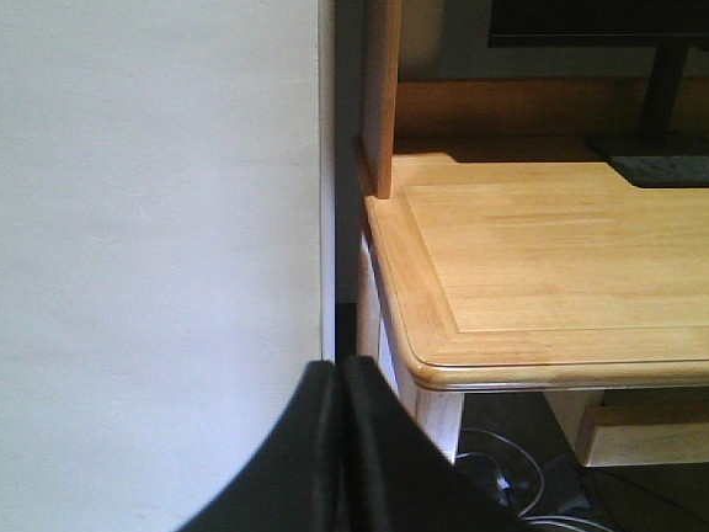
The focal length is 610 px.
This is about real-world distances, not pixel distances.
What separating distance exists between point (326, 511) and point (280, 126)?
607 mm

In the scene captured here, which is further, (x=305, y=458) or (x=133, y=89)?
(x=133, y=89)

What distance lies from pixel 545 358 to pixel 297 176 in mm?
345

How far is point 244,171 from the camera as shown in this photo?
0.669m

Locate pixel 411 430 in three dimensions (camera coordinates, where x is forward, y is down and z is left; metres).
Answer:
(0.091, 0.024, -0.008)

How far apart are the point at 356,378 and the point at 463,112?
0.823m

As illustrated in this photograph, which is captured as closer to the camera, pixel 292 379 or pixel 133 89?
pixel 133 89

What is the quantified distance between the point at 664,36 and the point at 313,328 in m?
0.532

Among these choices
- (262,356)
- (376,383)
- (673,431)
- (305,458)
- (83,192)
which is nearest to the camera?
(305,458)

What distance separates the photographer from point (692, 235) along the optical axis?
0.626 metres

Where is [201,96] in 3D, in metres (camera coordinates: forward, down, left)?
(0.625, -0.176, 0.159)

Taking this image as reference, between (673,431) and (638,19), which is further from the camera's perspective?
(638,19)

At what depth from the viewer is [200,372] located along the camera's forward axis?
801mm

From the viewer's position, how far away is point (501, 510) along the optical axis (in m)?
0.070

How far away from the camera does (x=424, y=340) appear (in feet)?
1.536

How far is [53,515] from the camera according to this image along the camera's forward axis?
2.973ft

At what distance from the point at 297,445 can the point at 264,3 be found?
0.577m

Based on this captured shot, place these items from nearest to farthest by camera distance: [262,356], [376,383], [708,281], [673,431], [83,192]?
[376,383], [673,431], [708,281], [83,192], [262,356]

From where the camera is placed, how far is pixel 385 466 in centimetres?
8.0

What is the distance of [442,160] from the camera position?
80.9cm

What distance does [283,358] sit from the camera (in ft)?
2.625

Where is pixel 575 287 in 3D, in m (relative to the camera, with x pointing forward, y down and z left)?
(0.539, 0.019, -0.192)

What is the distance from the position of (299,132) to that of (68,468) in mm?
592
